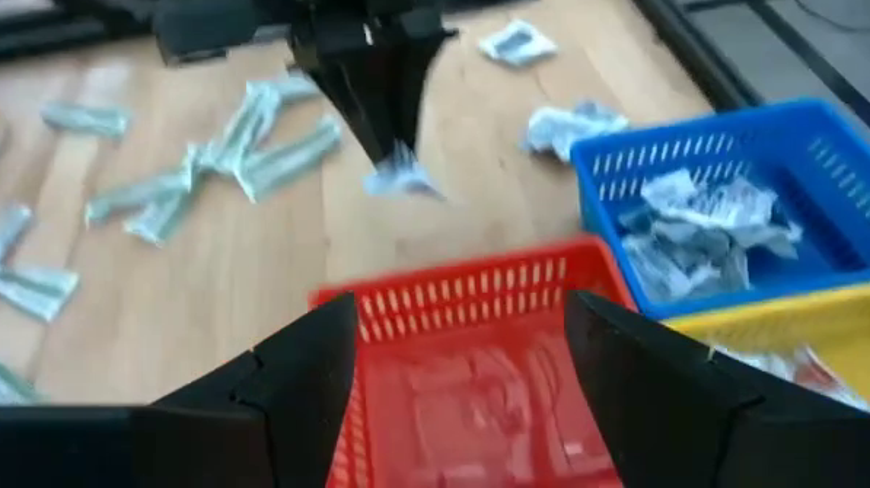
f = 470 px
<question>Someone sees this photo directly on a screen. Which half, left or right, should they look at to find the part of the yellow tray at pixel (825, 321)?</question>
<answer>right</answer>
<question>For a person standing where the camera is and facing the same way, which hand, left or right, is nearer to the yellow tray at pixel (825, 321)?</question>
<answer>right</answer>
